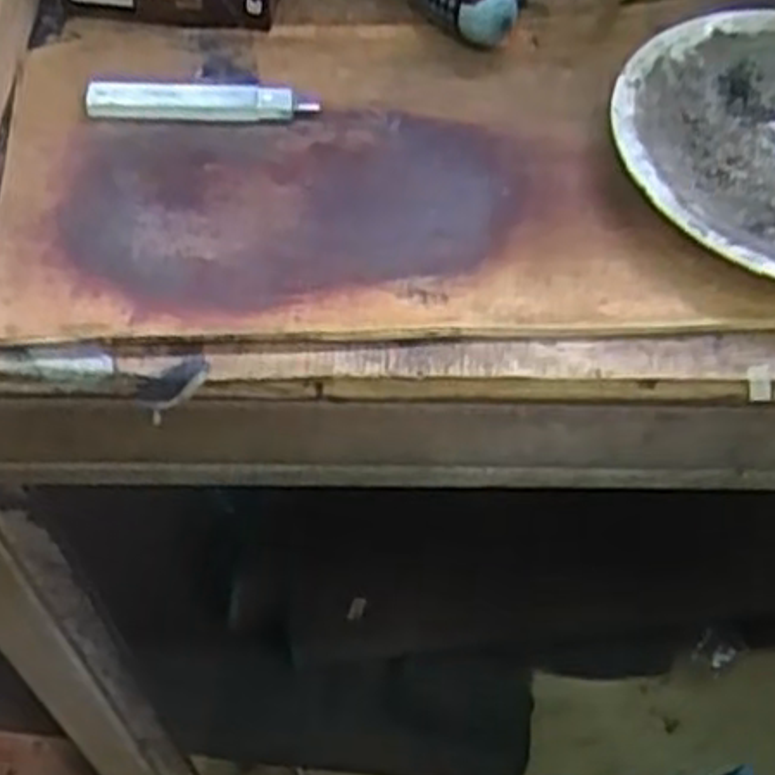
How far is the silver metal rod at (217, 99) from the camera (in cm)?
45.1
